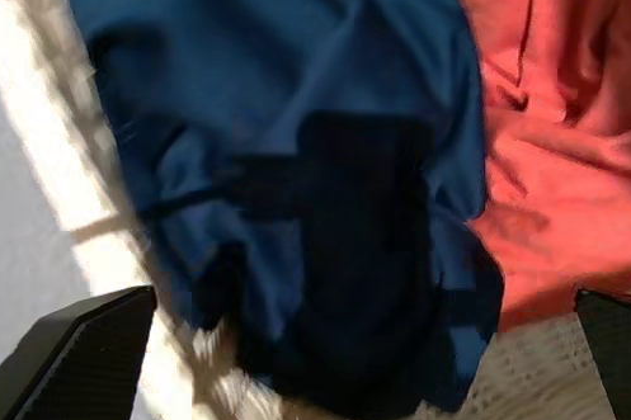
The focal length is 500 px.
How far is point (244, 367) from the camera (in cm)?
20.5
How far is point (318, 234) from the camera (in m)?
0.19
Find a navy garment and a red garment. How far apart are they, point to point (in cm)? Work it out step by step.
Navy garment: pixel (292, 86), depth ≈ 17.5 cm
Red garment: pixel (599, 47), depth ≈ 17.4 cm
Gap across the image ≈ 11.0 cm
Depth gap = 17.5 - 17.4 = 0.1 cm
Distance = √(gap across the image² + depth gap²) = √(11.0² + 0.1²) = 11.0 cm
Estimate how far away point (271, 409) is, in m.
0.21
